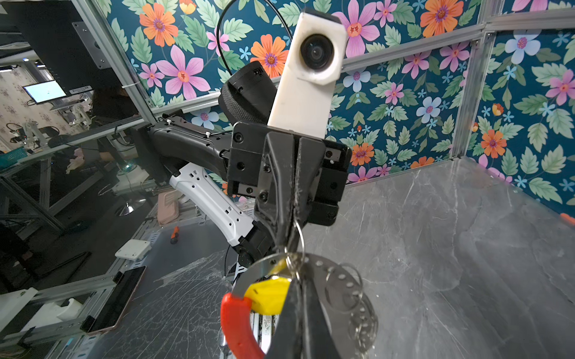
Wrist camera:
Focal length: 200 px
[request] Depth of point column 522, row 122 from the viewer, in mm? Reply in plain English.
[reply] Point column 522, row 122 lies at roughly 562 mm from the camera.
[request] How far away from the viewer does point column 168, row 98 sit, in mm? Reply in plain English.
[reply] From where the picture was taken, point column 168, row 98 is about 608 mm away.
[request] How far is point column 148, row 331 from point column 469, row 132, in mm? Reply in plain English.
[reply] The distance from point column 148, row 331 to point column 469, row 132 is 1128 mm.
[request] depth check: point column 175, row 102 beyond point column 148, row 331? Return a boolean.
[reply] True
